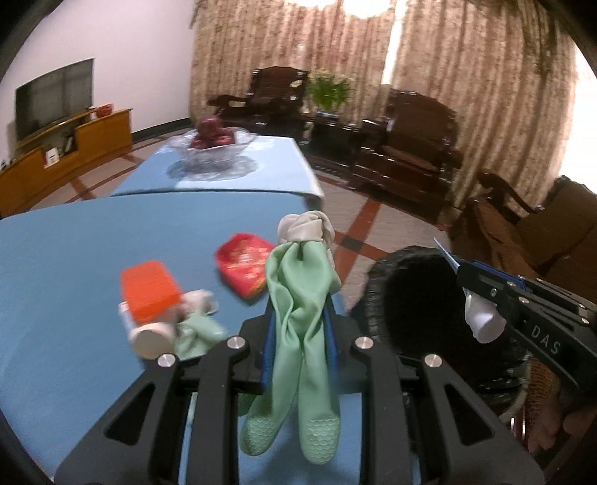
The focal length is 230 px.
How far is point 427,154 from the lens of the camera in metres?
1.807

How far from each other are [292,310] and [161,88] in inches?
154.13

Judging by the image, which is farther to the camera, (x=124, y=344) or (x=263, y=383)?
(x=124, y=344)

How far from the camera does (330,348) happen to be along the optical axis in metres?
0.077

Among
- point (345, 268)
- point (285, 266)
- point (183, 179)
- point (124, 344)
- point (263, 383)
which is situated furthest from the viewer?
point (345, 268)

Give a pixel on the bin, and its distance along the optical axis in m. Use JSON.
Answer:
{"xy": [410, 299], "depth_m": 0.397}

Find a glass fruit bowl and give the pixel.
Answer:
[213,146]

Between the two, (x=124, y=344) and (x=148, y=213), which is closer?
(x=124, y=344)

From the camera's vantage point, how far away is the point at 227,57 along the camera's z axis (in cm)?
235.1

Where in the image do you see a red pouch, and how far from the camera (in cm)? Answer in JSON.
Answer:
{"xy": [246, 263], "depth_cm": 30.5}

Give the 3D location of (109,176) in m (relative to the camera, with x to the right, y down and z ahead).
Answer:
(-1.880, -0.678, 1.606)

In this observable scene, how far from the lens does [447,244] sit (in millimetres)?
1423

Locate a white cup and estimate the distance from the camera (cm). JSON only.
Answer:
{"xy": [149, 336], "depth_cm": 17.8}

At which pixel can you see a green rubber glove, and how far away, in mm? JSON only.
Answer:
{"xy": [299, 299], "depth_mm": 100}

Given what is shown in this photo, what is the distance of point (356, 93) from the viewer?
2.021 meters

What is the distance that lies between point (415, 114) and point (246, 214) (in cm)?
216.5

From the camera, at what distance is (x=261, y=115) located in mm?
1993

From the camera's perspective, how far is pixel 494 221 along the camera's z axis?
986 millimetres

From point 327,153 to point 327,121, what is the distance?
0.379 metres

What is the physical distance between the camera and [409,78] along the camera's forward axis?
167.8cm

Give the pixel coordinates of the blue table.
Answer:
(67, 261)

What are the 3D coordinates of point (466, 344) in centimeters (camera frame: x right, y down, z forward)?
(34.1, 20.3, 34.4)

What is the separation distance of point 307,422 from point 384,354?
0.042 meters
